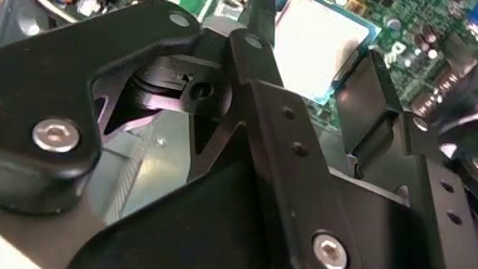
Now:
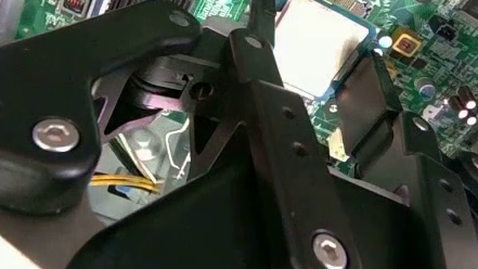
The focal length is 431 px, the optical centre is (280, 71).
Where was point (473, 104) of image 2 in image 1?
[433, 38]
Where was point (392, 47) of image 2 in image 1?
out of view
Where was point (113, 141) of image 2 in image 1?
hidden
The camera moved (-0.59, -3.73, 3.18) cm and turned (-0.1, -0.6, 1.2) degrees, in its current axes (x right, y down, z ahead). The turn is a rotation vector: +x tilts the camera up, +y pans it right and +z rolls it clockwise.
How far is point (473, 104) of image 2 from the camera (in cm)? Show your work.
In image 1: (433, 38)
Lens distortion: small
Corrected for the turn = (433, 38) rotated by (0.1, 0.6, -1.2) degrees = (437, 34)
Shift in y = 34 - 104 = -70 px
Pixels from centre = 34 - 71 = -37 px
Depth = (focal length · move down - pixels from centre · move ahead) / shift = (431 · (-3.73) - (-37) · 3.18) / (-70) = (-1607.63 - (-117.66)) / (-70) = -1489.97 / (-70) = 21.3 cm
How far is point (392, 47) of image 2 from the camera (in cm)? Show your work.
In image 1: out of view, so can't triangulate
Estimated depth ≈ 19.8 cm
